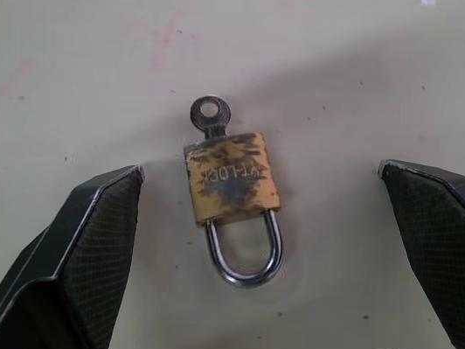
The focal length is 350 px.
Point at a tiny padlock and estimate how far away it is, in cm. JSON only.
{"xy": [232, 187], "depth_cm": 9.2}
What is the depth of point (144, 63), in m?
0.117
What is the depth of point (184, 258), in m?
0.096
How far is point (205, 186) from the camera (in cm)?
9.3
